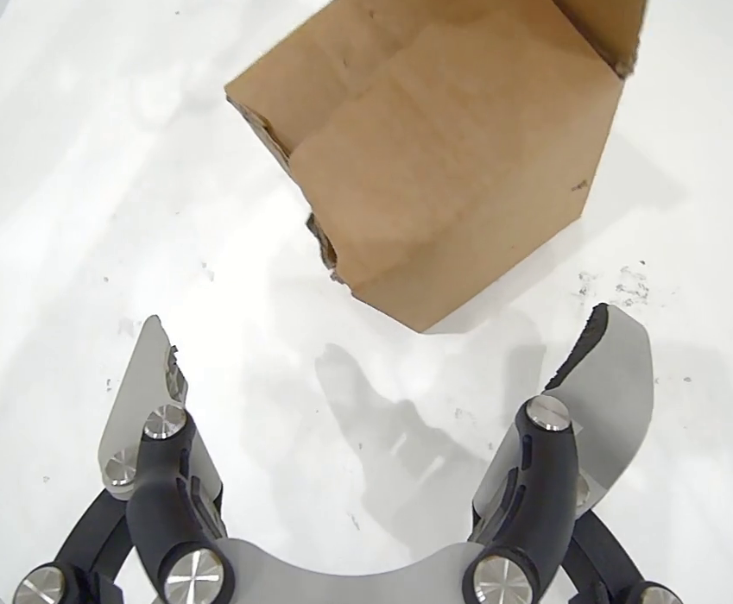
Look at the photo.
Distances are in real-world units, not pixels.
Question: Length of the straight line joining the spot at pixel x=540, y=556 and the spot at pixel x=450, y=430?
Answer: 9.9 cm

Question: I'd like the distance from the camera to the spot at pixel x=220, y=165.
Answer: 23.6 cm

Question: Can you tell how far the spot at pixel x=450, y=430 is from the camera?
Answer: 16.2 cm

Question: Depth to the spot at pixel x=464, y=153, please.
Answer: 9.7 cm

Question: Compute the depth of the spot at pixel x=303, y=403 in camera coordinates.
Answer: 18.8 cm

